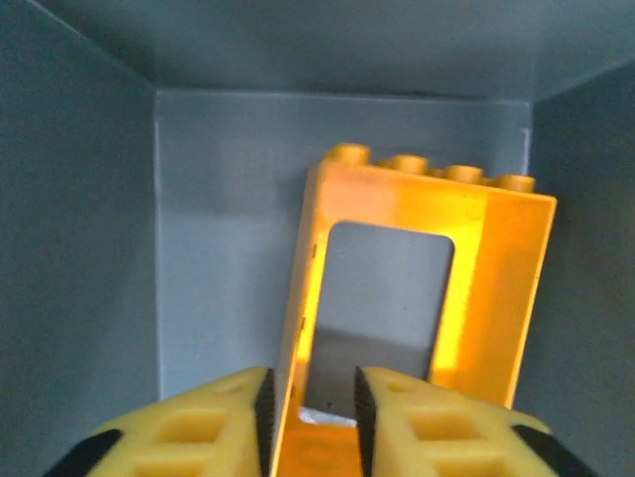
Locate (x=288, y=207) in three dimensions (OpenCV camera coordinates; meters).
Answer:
(-0.008, -0.011, 0.135)

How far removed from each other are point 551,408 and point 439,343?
37 mm

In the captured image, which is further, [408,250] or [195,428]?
[408,250]

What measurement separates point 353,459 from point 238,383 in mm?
70

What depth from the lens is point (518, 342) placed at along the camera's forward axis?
11.7cm

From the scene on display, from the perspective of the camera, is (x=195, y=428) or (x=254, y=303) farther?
(x=254, y=303)

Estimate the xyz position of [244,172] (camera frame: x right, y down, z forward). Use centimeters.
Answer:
(-2.3, -2.3, 13.3)

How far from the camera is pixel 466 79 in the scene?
0.114 meters

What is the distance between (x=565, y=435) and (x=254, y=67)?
0.141 m

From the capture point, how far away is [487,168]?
13.3 cm

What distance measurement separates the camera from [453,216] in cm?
12.6

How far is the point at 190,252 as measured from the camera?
0.137 m

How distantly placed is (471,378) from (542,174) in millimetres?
72

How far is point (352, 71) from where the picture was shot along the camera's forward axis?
11.1 cm

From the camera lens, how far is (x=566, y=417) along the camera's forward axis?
0.112 meters

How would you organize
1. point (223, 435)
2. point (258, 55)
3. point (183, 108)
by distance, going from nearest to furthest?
1. point (223, 435)
2. point (258, 55)
3. point (183, 108)

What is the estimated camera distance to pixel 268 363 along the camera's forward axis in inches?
5.62

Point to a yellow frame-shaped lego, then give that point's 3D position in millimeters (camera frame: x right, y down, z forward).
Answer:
(496, 279), at (59, 13, 123)
